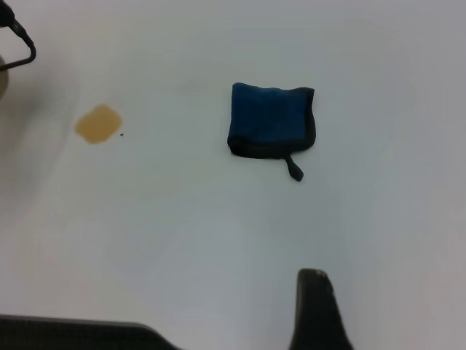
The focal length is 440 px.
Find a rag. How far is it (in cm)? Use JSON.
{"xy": [270, 119], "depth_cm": 58.3}
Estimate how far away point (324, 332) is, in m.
0.093
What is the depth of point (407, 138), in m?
0.569
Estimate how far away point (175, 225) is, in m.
0.513
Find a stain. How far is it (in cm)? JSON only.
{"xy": [98, 122], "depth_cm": 60.6}
